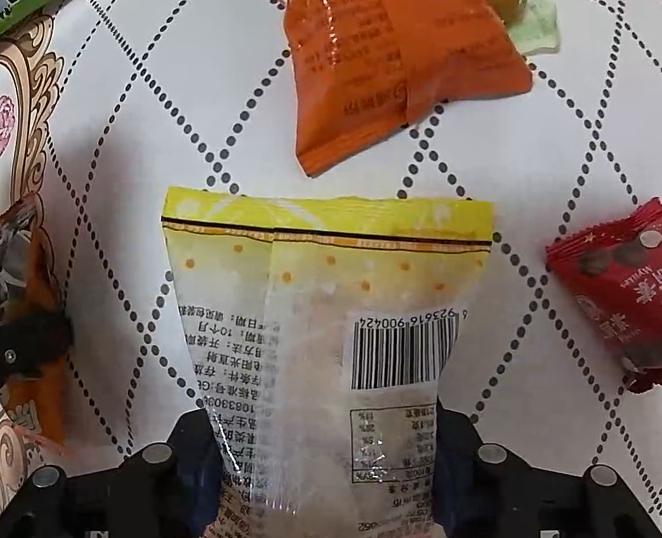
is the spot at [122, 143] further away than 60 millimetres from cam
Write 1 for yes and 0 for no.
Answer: 1
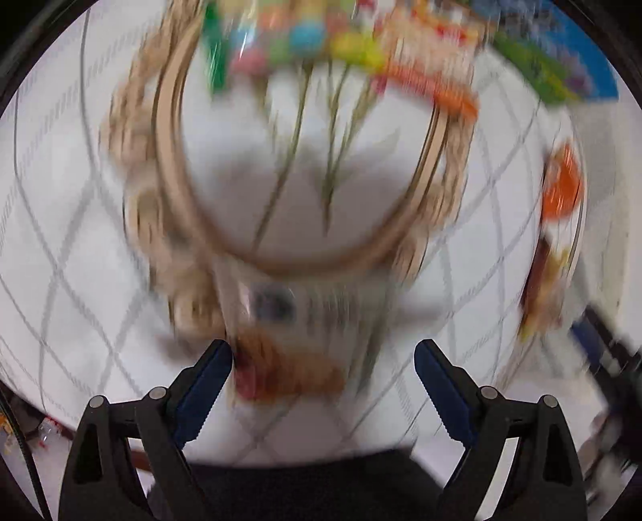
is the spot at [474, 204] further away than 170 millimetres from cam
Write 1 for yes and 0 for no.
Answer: 0
